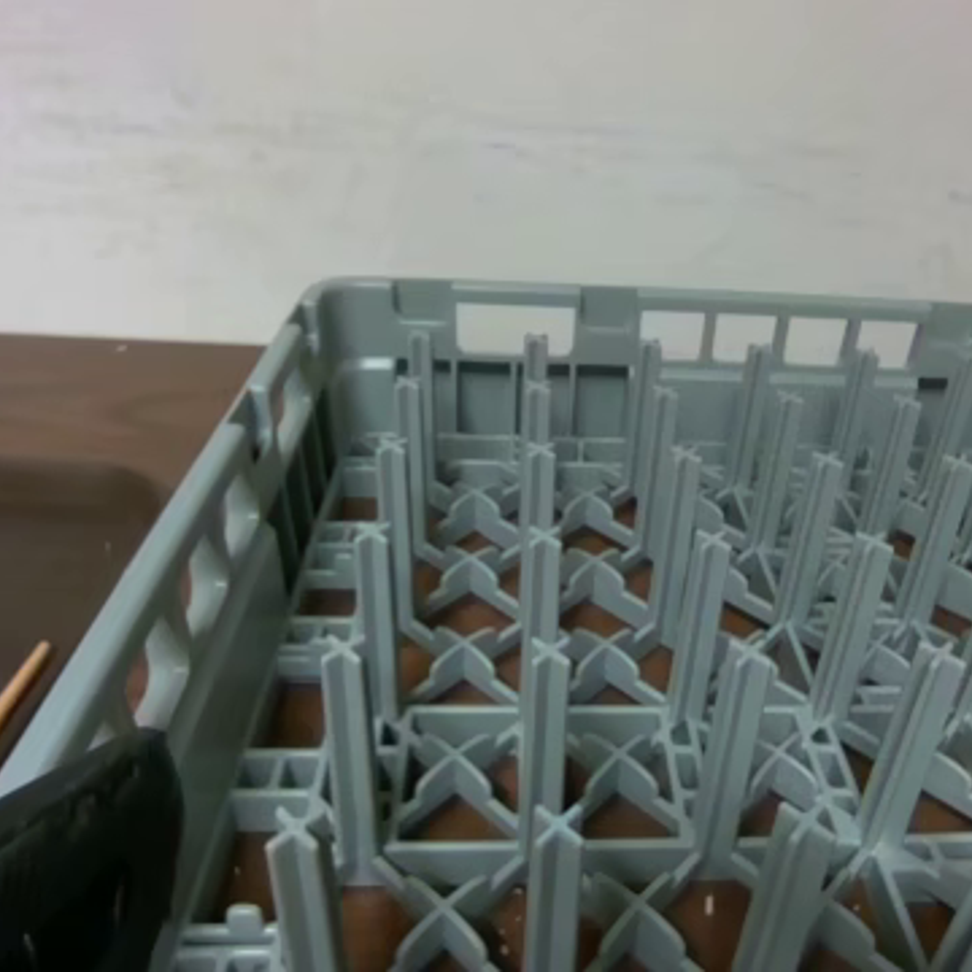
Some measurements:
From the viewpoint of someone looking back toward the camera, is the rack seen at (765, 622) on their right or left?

left

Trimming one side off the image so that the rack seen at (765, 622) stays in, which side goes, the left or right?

left

